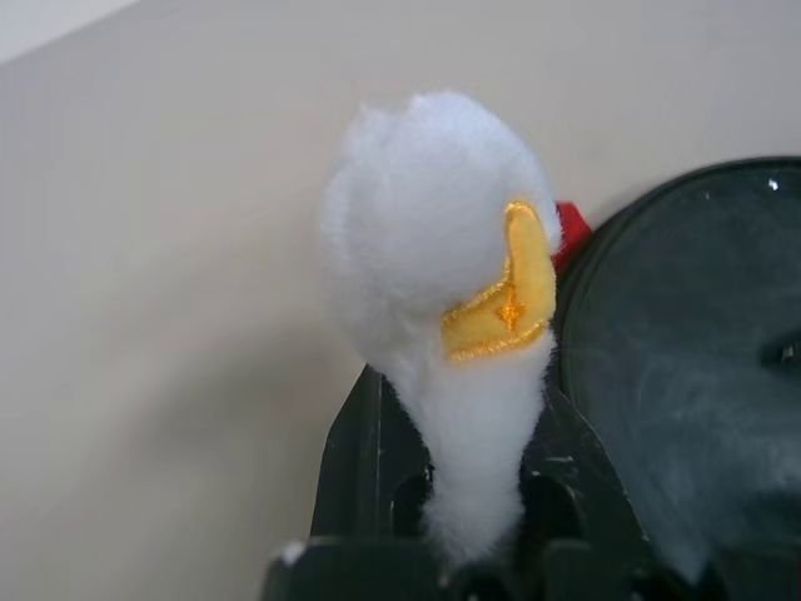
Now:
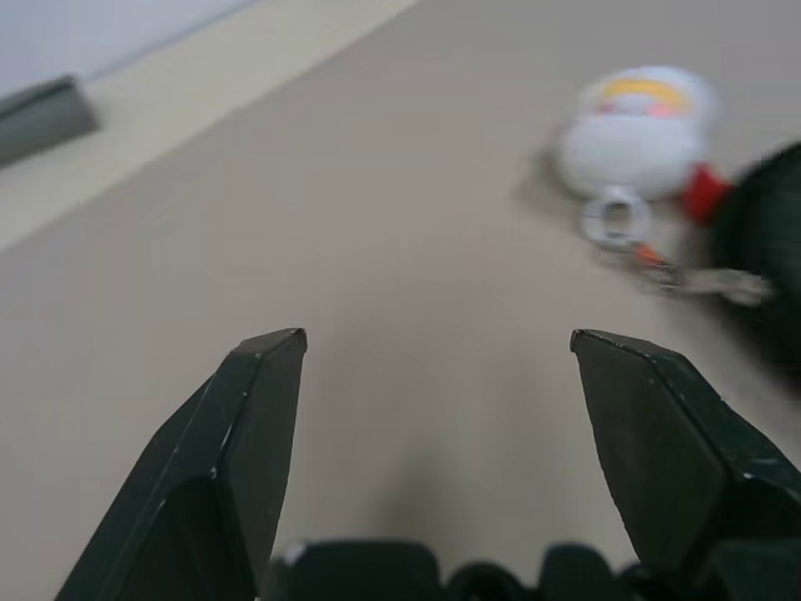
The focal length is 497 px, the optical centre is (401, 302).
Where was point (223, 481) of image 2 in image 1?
on the gripper
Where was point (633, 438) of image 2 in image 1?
on the gripper
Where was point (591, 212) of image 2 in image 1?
moved
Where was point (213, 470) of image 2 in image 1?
on the gripper
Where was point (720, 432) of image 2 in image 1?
on the gripper
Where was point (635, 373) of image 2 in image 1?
on the gripper
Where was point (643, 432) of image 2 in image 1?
on the gripper
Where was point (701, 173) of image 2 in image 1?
moved
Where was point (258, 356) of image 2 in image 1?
on the gripper
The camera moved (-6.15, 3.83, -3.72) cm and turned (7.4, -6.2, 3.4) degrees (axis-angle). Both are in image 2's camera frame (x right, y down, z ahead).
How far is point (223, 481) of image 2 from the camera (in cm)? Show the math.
Same point in image 1: it moves with the camera, so can't triangulate
Depth by eye ≈ 6.0 cm
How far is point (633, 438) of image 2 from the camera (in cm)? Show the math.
Same point in image 1: it moves with the camera, so can't triangulate
Depth by eye ≈ 7.7 cm
